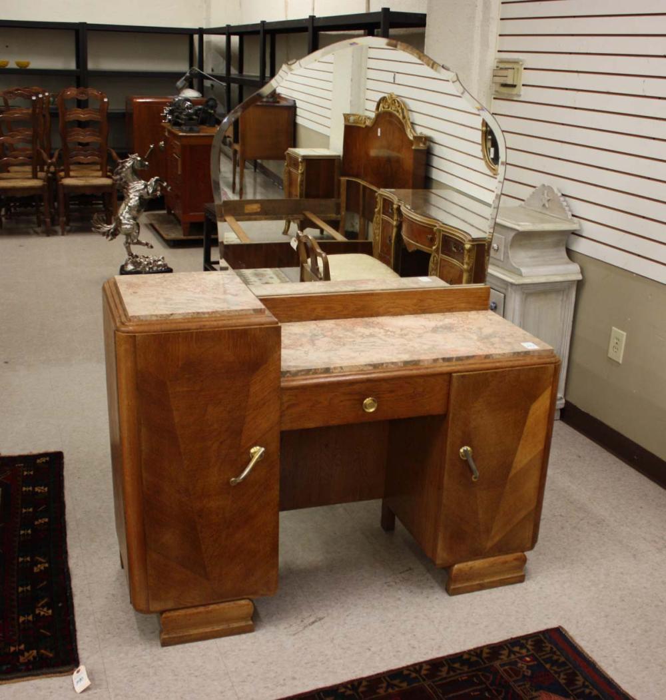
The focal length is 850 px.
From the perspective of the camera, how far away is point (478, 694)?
83.2 inches

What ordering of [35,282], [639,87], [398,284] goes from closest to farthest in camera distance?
[398,284] < [639,87] < [35,282]

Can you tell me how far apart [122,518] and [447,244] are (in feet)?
4.25

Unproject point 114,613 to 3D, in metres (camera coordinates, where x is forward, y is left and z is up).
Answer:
(2.38, 0.61, -0.74)

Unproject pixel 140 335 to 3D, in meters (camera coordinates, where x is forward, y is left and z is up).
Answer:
(1.94, 0.44, 0.03)

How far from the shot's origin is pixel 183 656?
2.21m

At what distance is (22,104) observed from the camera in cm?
874

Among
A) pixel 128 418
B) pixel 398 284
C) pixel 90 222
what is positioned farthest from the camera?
pixel 90 222

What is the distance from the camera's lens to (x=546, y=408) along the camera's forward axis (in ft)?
7.77

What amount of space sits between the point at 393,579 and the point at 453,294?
89 centimetres

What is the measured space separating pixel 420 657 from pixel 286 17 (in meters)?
6.24

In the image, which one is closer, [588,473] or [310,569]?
[310,569]

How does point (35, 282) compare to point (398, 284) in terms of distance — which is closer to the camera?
point (398, 284)

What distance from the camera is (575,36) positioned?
352 centimetres

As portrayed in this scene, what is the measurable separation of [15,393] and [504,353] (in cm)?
244

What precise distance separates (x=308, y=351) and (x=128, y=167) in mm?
2814

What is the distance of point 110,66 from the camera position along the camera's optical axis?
352 inches

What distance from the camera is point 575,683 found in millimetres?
2156

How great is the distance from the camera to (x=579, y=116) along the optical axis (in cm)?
353

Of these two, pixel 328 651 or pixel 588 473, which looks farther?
pixel 588 473

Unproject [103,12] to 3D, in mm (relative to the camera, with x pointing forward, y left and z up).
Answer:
(8789, 2371, 3483)

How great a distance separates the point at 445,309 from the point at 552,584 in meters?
0.90

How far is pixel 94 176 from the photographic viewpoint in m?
7.06
